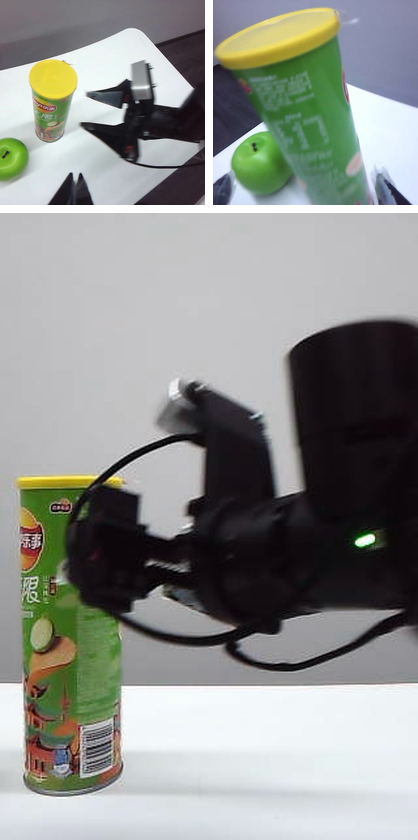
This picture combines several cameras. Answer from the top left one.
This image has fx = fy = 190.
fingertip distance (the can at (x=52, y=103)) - 8 inches
